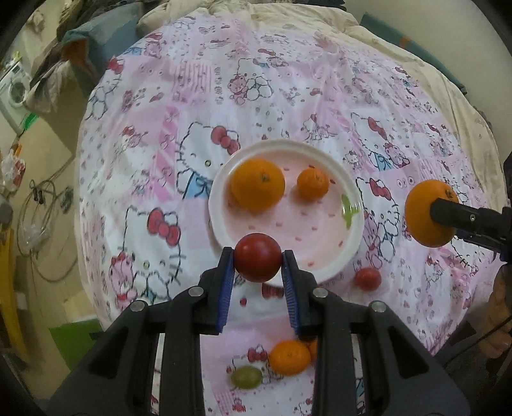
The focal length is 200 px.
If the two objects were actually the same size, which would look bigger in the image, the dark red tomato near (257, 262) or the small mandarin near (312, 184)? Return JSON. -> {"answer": "the dark red tomato"}
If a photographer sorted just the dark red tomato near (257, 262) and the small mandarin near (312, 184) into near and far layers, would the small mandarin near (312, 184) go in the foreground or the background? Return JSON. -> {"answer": "the background"}
